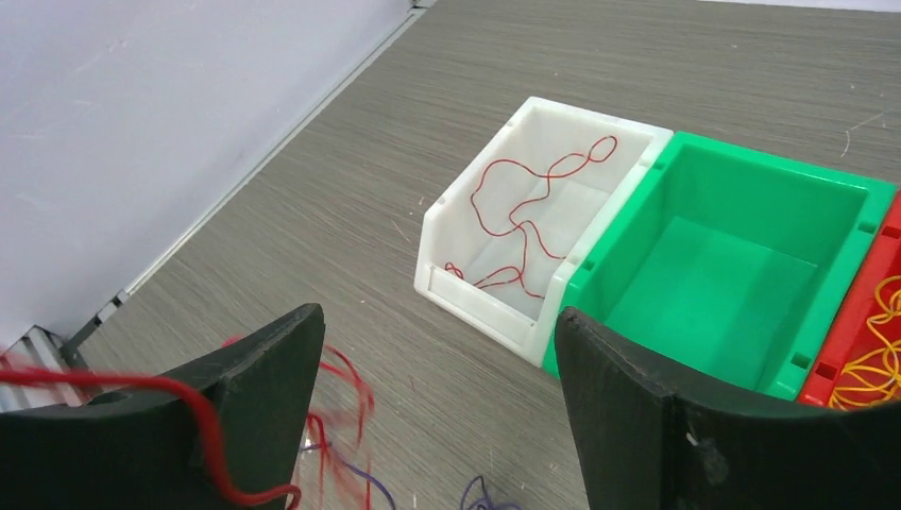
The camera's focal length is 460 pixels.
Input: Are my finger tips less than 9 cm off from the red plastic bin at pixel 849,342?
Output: nope
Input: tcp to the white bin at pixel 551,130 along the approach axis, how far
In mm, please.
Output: About 239 mm along the axis.
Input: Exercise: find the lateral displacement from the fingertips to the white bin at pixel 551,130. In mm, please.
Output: 91 mm to the right, approximately.
